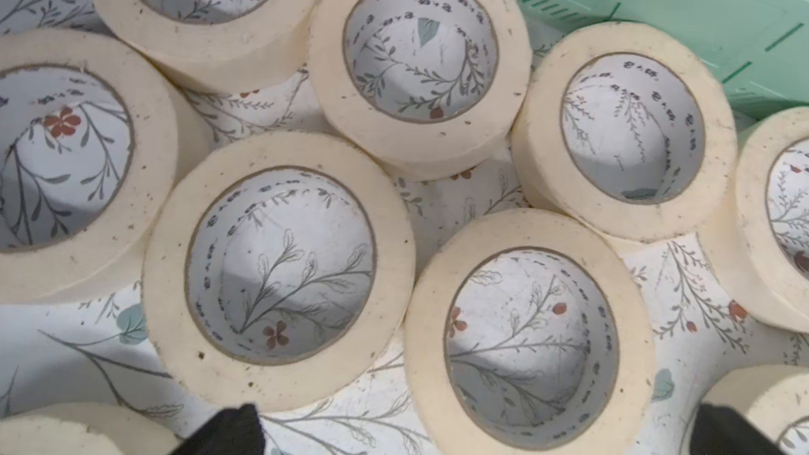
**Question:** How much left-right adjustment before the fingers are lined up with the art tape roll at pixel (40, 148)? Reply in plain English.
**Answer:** In the left-right direction, the art tape roll at pixel (40, 148) is displaced from the claw by 22.0cm left.

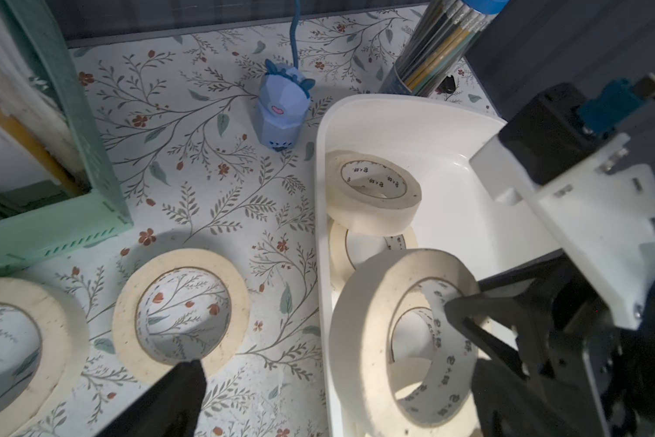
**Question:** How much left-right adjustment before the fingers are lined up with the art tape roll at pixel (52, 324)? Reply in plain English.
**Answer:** In the left-right direction, the art tape roll at pixel (52, 324) is displaced from the claw by 22.8cm left.

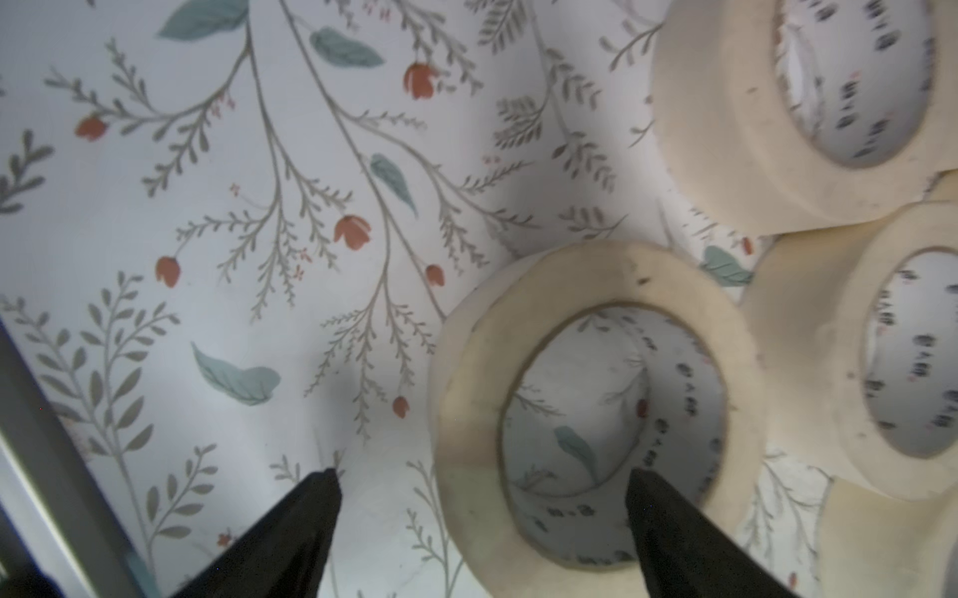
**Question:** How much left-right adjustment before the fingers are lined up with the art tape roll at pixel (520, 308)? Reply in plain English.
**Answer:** In the left-right direction, the art tape roll at pixel (520, 308) is displaced from the claw by 1.2cm right.

